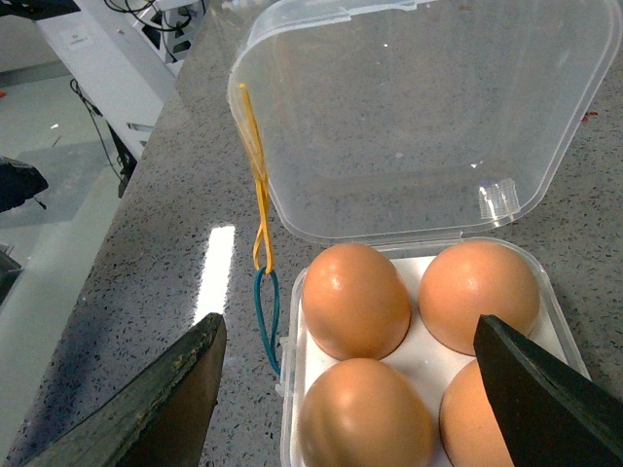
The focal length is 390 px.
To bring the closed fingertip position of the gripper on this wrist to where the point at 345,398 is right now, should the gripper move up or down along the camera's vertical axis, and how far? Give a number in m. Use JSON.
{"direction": "down", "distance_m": 0.024}

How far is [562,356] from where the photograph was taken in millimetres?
133

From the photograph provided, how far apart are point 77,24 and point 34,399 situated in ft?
4.10

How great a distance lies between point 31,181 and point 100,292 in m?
0.11

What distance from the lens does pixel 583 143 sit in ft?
0.80

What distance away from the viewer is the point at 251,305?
0.21 m

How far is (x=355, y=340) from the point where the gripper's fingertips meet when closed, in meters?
0.04

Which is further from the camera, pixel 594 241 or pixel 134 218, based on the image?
pixel 134 218

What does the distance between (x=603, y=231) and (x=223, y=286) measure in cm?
20.6

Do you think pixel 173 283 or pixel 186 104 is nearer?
pixel 173 283

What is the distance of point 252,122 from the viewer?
0.12 m

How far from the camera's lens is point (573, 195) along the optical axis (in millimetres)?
218

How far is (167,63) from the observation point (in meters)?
1.23

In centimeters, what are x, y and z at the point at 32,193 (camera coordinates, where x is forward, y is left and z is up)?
(15.6, 11.4, 1.8)

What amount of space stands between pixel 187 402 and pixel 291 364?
0.08m

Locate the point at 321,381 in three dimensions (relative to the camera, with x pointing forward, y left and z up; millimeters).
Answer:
(123, -3, -46)

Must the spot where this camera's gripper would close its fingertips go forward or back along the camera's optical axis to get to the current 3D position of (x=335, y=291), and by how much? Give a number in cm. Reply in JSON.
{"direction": "forward", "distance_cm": 3.5}

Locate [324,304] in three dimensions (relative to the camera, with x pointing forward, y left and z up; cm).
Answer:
(13.7, -0.4, -2.3)

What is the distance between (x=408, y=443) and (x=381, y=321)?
1.60 inches

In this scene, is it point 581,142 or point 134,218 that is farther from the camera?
point 134,218

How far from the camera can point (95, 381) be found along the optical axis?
0.20 meters

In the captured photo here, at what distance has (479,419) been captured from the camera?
0.11 meters

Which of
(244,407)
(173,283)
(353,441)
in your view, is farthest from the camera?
(173,283)

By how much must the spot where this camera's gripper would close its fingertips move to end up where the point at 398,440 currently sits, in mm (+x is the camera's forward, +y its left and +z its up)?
(5, -16, -33)

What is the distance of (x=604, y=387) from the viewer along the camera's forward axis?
0.15 metres

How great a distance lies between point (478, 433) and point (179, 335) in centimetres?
15.6

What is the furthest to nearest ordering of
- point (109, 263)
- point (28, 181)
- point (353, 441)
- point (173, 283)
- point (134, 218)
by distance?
point (134, 218) → point (109, 263) → point (173, 283) → point (28, 181) → point (353, 441)
